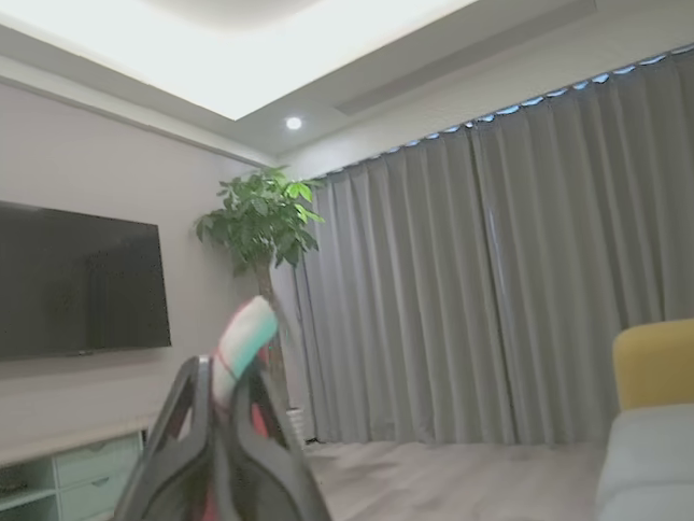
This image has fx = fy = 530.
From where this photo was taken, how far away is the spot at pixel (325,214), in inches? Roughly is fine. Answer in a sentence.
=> Measured from the camera, the spot at pixel (325,214) is 167 in away.
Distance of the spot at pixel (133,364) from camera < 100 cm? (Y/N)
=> N
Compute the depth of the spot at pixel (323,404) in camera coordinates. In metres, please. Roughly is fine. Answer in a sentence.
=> The distance between the lens and the spot at pixel (323,404) is 4.11 m.
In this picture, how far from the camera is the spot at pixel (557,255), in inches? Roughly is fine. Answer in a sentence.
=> Seen from the camera, the spot at pixel (557,255) lies at a depth of 139 in.
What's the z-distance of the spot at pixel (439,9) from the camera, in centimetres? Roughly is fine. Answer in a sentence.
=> The estimated depth of the spot at pixel (439,9) from the camera is 306 cm.
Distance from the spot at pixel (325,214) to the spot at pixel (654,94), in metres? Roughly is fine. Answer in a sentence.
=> The spot at pixel (325,214) lies at a distance from the spot at pixel (654,94) of about 2.05 m.
